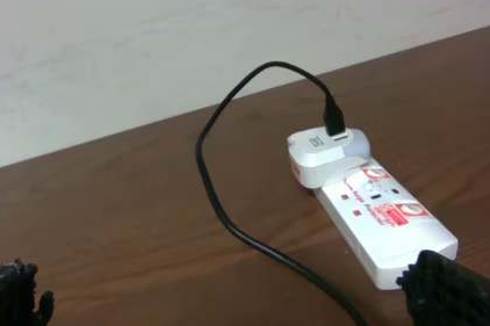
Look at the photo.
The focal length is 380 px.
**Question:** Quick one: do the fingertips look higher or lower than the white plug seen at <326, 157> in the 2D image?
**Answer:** In the 2D image, the fingertips appear lower than the white plug seen at <326, 157>.

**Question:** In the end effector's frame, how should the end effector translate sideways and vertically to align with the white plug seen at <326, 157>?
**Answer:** Move the gripper 0.101m to the right and 0.068m down.

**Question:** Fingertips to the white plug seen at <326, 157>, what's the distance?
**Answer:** Around 0.262m, I'd say.

